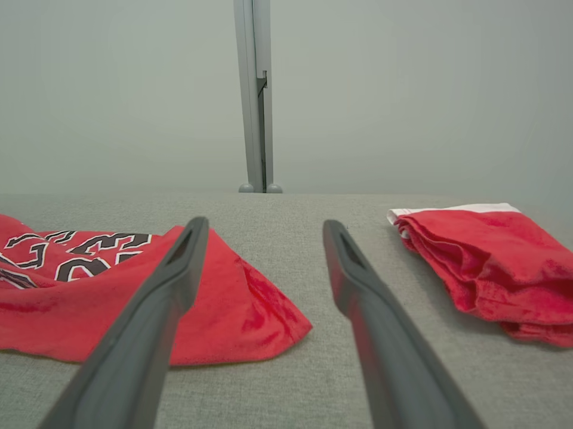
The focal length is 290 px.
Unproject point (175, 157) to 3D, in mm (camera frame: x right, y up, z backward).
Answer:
(-274, 142, -704)

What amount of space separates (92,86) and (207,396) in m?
0.73

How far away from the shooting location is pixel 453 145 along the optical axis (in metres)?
0.64

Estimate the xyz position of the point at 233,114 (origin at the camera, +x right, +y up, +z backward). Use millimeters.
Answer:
(-119, 226, -645)

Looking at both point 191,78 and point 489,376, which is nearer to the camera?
point 489,376

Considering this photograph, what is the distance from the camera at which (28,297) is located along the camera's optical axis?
0.674ft

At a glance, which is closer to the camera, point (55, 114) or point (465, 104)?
point (465, 104)

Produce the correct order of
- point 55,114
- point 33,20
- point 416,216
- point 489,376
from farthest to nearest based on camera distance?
point 55,114 > point 33,20 > point 416,216 > point 489,376

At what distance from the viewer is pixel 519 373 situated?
7.54 inches

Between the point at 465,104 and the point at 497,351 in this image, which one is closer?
the point at 497,351

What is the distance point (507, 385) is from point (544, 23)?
648 mm

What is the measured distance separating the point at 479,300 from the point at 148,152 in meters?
0.72

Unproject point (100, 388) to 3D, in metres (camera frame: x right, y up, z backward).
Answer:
(-0.035, -0.033, -0.052)

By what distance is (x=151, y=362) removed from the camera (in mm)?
60

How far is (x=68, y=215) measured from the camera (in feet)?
1.21

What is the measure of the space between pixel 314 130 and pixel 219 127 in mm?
215

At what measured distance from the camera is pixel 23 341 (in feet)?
0.62

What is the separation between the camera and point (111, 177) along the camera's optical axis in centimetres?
74.5

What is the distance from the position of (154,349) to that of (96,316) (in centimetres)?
18.4

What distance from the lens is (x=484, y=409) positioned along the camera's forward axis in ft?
0.57

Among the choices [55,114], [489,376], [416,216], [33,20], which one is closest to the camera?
[489,376]

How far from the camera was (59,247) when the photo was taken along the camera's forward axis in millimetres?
272

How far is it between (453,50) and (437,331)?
55.9cm
